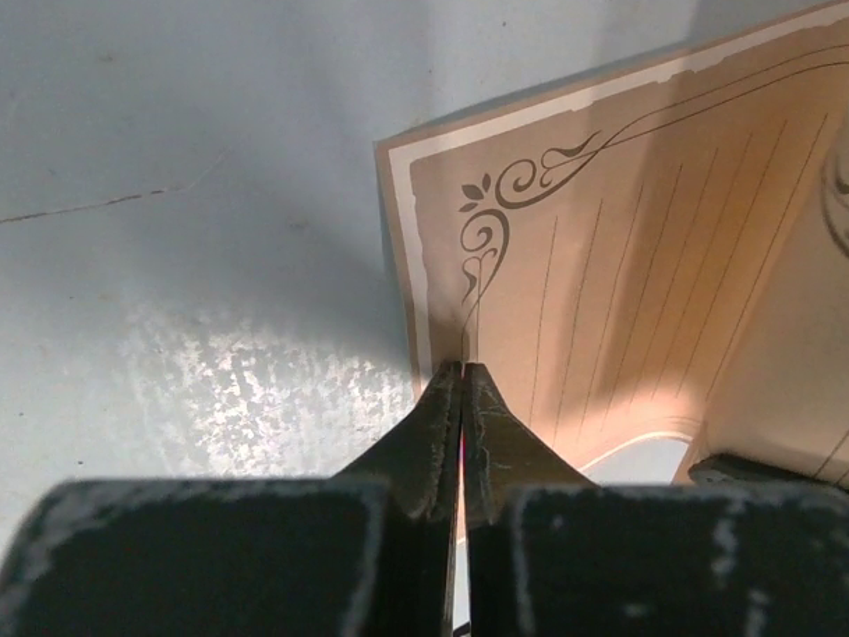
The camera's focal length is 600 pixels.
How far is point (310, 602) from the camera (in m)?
0.030
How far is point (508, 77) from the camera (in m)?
0.101
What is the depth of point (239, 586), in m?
0.031
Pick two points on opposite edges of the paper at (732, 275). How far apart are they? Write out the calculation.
Physical size ≈ 9.1 cm
Endpoints: (667, 58), (790, 467)
Size in the image = √((790 - 667)² + (467 - 58)²) = 427 px
